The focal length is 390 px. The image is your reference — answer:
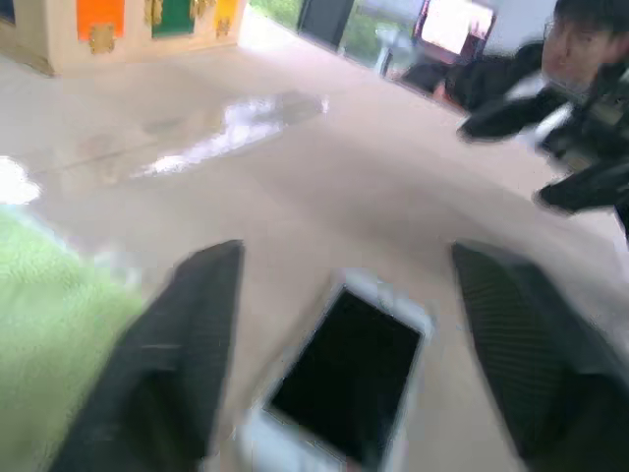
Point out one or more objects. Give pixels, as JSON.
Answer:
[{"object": "phone", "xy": [344, 379]}, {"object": "person", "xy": [569, 59]}]

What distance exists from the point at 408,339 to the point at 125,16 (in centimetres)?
33.0

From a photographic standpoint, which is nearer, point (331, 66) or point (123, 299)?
point (123, 299)

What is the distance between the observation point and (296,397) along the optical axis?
0.152 m

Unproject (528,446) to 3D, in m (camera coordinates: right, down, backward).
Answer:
(0.038, 0.038, -0.069)

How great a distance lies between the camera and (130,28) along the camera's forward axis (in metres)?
0.325

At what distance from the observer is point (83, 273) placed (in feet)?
0.465

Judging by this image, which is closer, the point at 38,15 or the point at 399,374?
the point at 399,374

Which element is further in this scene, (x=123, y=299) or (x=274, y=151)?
(x=274, y=151)

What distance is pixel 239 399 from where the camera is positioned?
5.73 inches

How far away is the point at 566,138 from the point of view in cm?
23.5

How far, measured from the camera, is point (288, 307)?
0.630 feet

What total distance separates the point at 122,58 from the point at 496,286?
366 millimetres

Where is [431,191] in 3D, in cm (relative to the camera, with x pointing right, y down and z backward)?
(10.6, -4.2, -35.2)

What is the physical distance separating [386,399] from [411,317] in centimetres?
5.8

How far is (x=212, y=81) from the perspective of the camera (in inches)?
15.09

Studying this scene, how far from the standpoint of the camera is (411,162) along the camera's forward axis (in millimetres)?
389
